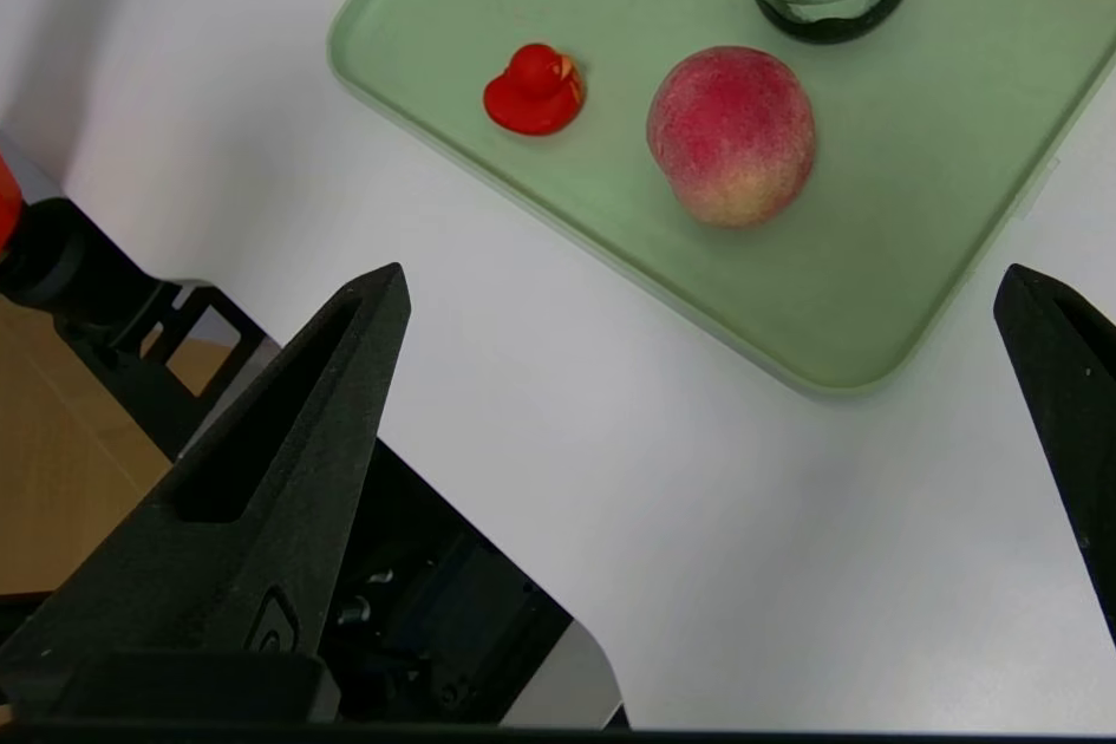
Which is narrower in reality: the peach or the duck?
duck
Which direction, right or left, gets the peach over to the duck?
left
